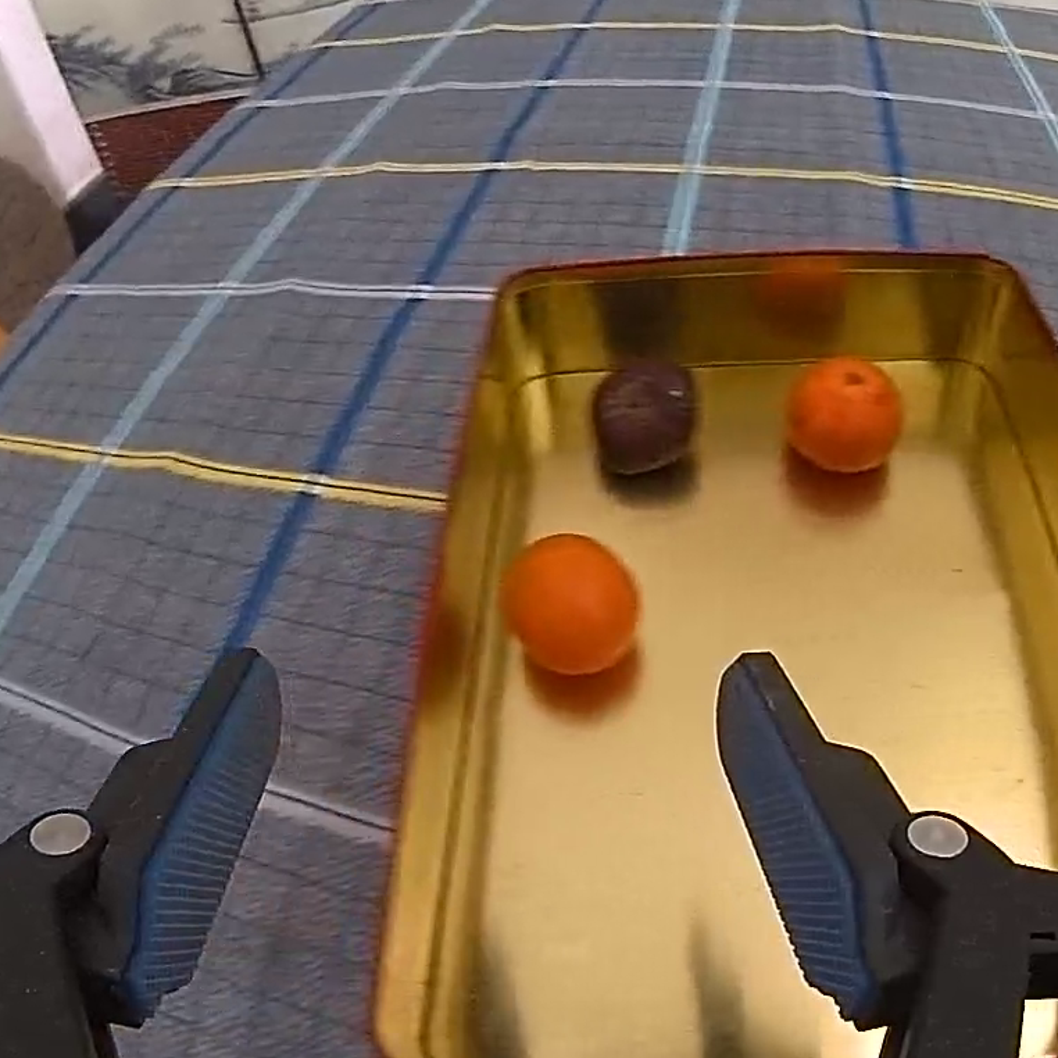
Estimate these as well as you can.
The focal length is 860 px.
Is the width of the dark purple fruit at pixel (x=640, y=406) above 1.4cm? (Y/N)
Y
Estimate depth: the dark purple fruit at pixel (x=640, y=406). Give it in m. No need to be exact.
0.26m
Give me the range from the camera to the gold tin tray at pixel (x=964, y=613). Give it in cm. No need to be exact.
22cm
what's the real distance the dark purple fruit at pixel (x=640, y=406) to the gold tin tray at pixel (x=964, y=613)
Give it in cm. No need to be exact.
12cm
